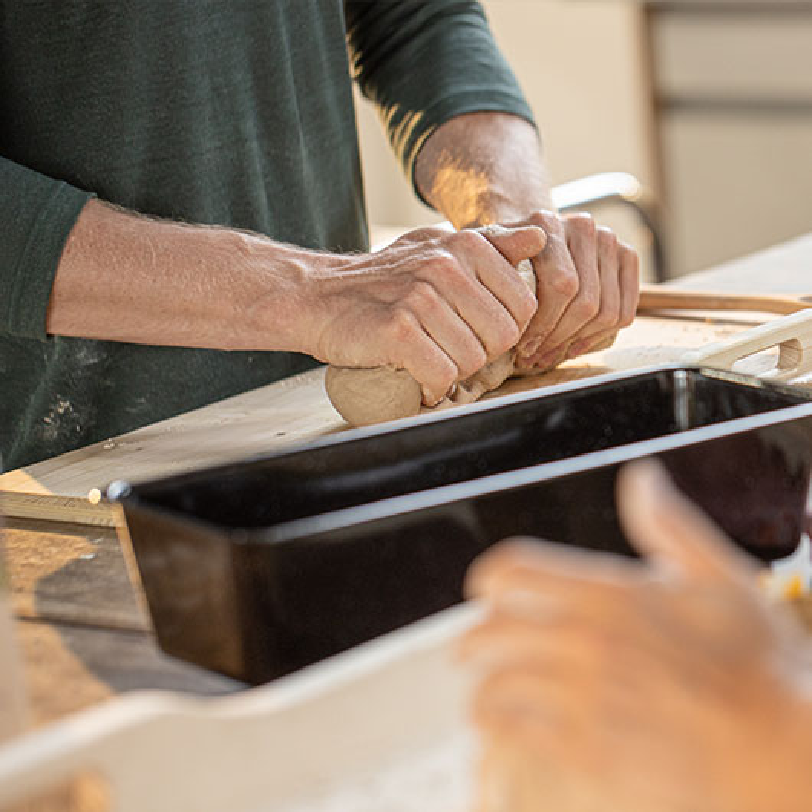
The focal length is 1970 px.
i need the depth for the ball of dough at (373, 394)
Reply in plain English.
Around 0.969 m.
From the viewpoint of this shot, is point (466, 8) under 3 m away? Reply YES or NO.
YES.
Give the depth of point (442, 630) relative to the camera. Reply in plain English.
Its depth is about 0.629 m.
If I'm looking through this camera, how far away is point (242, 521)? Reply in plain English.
Approximately 0.763 m.
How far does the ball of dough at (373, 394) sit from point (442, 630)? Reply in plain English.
The distance is about 0.350 m.
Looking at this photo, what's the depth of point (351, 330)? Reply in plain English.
0.977 m, roughly.
